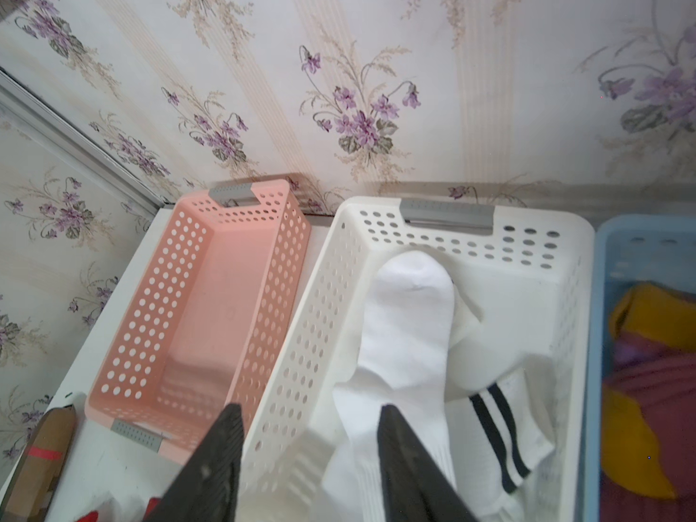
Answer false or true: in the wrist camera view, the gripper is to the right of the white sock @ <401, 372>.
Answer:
false
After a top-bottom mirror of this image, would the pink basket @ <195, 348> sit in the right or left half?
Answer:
left
